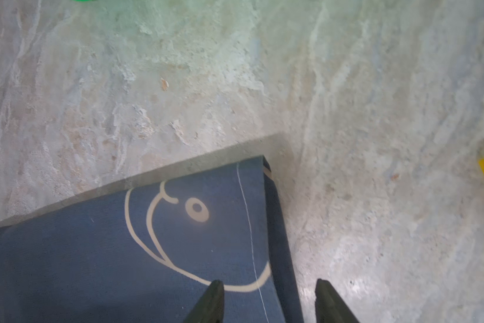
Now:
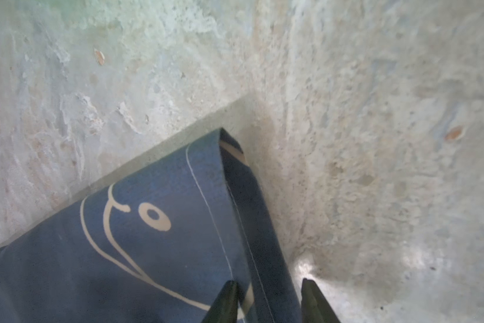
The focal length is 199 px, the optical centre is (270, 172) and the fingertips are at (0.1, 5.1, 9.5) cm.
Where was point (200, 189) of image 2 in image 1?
[243, 193]
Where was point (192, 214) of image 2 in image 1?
[231, 210]
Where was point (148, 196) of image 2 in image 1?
[198, 194]
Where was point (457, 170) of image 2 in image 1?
[396, 196]
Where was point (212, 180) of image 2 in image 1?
[254, 188]
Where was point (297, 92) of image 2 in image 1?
[311, 138]
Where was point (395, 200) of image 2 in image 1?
[363, 211]
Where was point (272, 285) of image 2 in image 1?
[281, 262]
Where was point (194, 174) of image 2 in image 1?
[240, 182]
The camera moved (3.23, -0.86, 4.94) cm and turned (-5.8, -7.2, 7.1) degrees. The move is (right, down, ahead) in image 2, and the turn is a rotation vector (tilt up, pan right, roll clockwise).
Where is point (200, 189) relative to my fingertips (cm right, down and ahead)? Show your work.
In image 1: (243, 193)
Lens distortion: small
With the camera's turn undone = (243, 193) rotated by (5.8, 7.2, -7.1) degrees = (270, 174)
Parallax in x = 270 - 200 = 70 px
Pixels from centre = 270 - 270 = 0 px
Depth = (focal length * move right - pixels from centre * move ahead) / parallax = (199 * 3.23 - 0 * 4.94) / 70 = (642.77 - 0) / 70 = 642.77 / 70 = 9.2 cm
Right of the camera = (x - centre x) * depth / focal length = (200 - 270) * 9.2 / 199 = -3.2 cm
Down from the camera = (y - centre y) * depth / focal length = (189 - 172) * 9.2 / 199 = 0.8 cm
From the fingertips = (right, down, depth) - fingertips = (-3.2, 0.8, 9.2) - (0.1, 5.1, 9.5) = (-3.3, -4.3, -0.3) cm
Between the fingers? no
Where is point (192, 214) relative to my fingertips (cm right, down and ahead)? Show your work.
In image 1: (231, 210)
Lens distortion: small
With the camera's turn undone = (231, 210) rotated by (5.8, 7.2, -7.1) degrees = (260, 192)
Parallax in x = 260 - 192 = 68 px
Pixels from centre = 260 - 270 = -10 px
Depth = (focal length * move right - pixels from centre * move ahead) / parallax = (199 * 3.23 - (-10) * 4.94) / 68 = (642.77 - (-49.4)) / 68 = 692.17 / 68 = 10.2 cm
Right of the camera: about -4.0 cm
Down from the camera: about 2.0 cm
From the fingertips = (right, down, depth) - fingertips = (-4.0, 2.0, 10.2) - (0.1, 5.1, 9.5) = (-4.1, -3.1, 0.7) cm
Between the fingers? no
